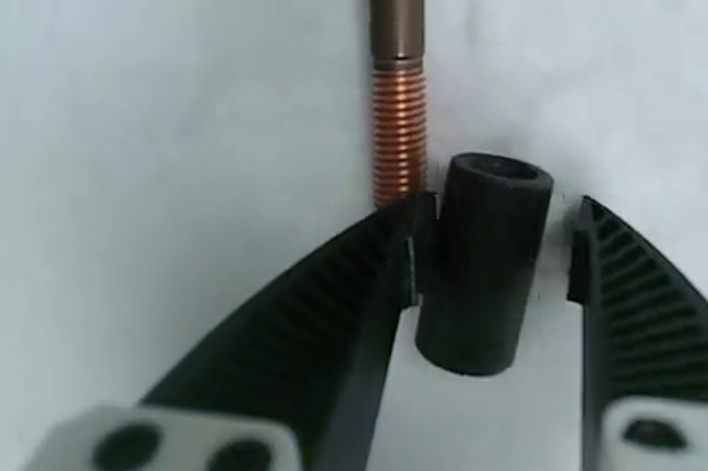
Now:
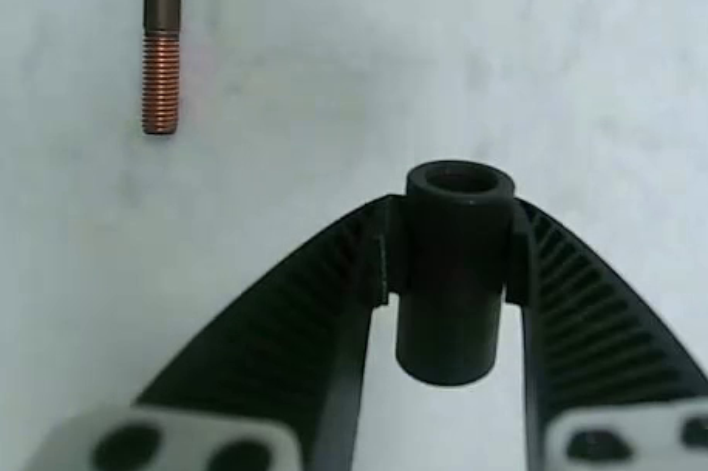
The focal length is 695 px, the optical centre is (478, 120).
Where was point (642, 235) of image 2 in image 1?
out of view
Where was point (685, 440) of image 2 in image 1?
on the gripper
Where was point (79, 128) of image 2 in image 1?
[280, 203]
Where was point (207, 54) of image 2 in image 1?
[467, 89]
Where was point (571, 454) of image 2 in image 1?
on the gripper
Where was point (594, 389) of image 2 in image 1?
on the gripper
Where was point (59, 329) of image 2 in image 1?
hidden
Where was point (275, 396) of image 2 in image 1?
on the gripper
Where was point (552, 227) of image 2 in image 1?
on the gripper
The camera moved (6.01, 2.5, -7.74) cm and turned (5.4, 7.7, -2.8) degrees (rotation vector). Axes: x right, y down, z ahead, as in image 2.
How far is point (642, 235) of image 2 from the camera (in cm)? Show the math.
Same point in image 1: out of view, so can't triangulate
Depth ≈ 18.8 cm
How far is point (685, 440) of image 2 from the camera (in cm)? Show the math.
Same point in image 1: it moves with the camera, so can't triangulate
Depth ≈ 7.6 cm
